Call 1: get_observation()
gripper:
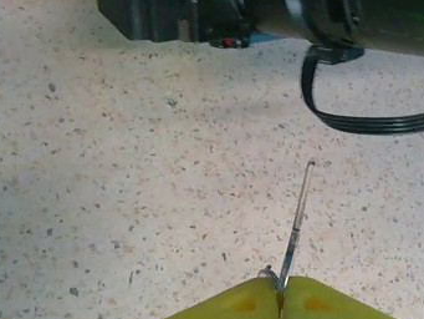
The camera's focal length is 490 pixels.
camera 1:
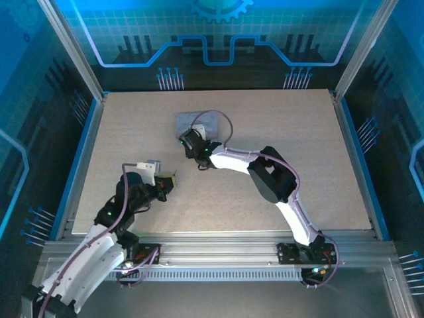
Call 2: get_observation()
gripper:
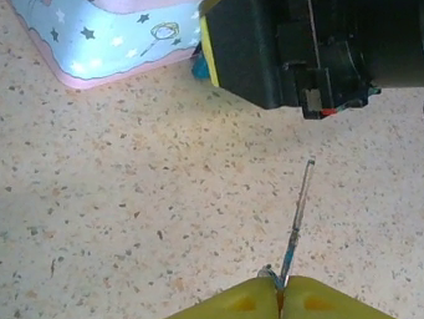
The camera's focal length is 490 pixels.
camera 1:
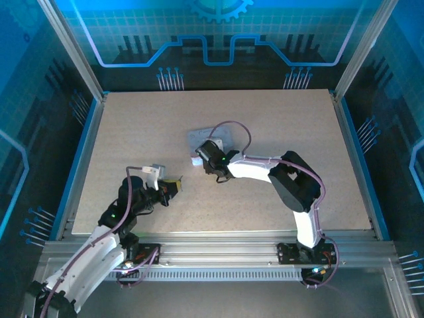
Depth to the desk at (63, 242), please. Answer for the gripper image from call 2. About 0.215 m.
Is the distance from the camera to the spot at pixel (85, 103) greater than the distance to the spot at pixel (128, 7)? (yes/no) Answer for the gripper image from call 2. Yes.
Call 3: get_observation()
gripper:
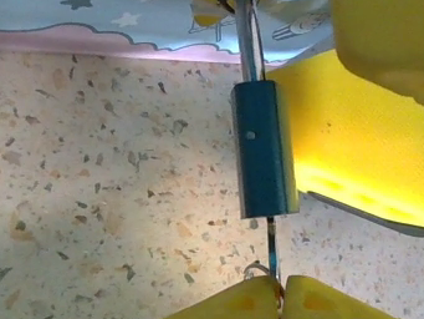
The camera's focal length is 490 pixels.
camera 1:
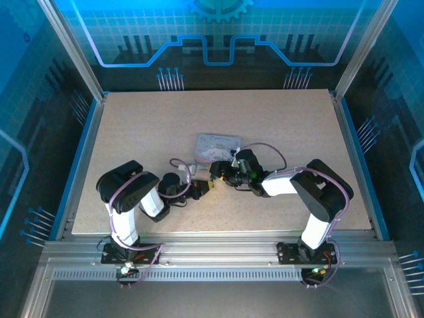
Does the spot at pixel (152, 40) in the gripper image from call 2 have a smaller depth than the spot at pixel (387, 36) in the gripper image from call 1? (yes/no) No.
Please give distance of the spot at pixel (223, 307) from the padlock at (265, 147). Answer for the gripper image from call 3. About 0.028 m.
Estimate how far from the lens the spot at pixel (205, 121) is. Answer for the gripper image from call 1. About 0.288 m.
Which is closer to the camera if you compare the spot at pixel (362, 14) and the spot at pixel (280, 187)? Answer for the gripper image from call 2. The spot at pixel (362, 14).
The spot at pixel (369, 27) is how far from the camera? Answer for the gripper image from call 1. About 0.153 m.
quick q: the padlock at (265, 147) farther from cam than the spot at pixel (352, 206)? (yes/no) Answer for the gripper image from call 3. No.
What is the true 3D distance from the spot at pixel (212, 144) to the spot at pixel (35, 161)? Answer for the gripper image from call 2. About 0.091 m.
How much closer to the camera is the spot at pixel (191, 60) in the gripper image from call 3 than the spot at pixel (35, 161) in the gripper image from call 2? 0.074 m.
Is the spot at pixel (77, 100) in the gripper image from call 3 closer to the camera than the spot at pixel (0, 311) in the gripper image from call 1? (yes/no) Yes.
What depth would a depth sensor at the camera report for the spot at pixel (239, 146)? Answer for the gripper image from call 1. About 0.289 m.
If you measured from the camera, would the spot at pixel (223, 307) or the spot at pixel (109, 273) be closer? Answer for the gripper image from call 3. The spot at pixel (223, 307).
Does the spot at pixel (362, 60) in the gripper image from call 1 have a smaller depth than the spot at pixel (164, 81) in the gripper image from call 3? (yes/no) No.
